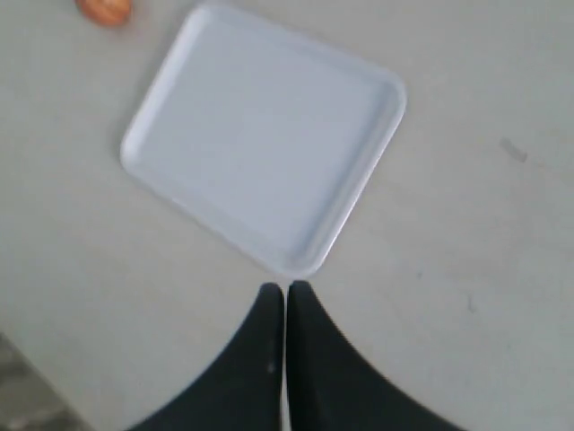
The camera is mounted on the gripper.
depth of the spot at (115, 294)	45.2cm
closer: the spot at (260, 362) or the spot at (64, 156)	the spot at (260, 362)
nearer to lens (the spot at (107, 220) / the spot at (542, 28))	the spot at (542, 28)
